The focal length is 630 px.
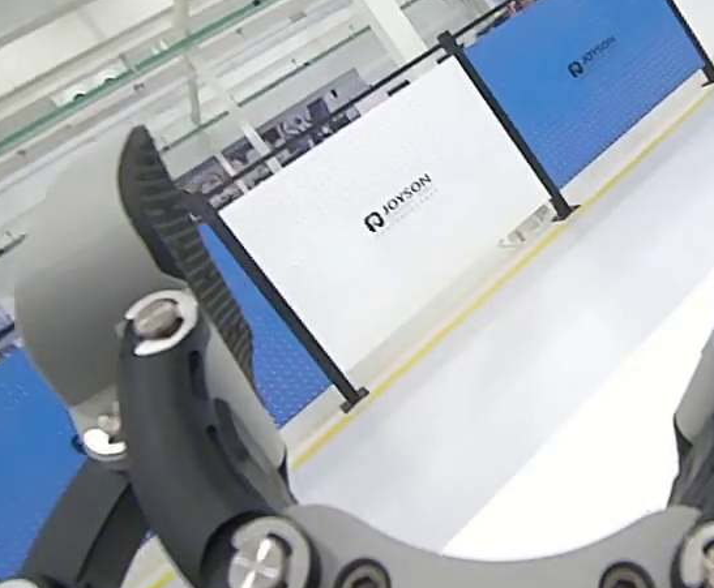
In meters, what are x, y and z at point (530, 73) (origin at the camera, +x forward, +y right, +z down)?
(2.990, 0.865, -1.108)

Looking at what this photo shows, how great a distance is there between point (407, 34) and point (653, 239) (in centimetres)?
165.8

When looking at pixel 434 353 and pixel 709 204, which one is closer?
pixel 709 204

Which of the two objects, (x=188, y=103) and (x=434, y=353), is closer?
(x=434, y=353)

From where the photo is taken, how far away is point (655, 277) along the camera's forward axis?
1924 millimetres

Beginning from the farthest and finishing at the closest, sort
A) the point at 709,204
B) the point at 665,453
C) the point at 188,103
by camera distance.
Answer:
the point at 188,103, the point at 709,204, the point at 665,453

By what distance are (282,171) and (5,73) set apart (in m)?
4.847

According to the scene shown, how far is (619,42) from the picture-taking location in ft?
10.106

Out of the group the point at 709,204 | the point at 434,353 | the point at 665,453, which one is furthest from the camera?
the point at 434,353

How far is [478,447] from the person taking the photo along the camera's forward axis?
186.7 centimetres

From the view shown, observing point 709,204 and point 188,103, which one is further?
point 188,103

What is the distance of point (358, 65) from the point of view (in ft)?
23.696

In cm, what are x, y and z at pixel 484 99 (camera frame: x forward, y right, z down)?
(293.8, 60.8, -93.8)

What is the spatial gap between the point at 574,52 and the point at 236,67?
16.144 feet

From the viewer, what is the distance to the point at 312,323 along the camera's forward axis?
9.242ft

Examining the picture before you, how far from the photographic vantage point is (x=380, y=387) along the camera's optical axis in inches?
109.88

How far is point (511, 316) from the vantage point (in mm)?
2470

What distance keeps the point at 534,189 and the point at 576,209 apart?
0.232m

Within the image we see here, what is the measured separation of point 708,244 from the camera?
1.856 m

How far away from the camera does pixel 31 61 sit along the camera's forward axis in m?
6.276

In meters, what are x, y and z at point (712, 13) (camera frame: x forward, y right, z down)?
(3.194, 2.100, -1.640)

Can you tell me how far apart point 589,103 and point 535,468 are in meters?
3.001

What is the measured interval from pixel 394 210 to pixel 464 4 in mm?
4345
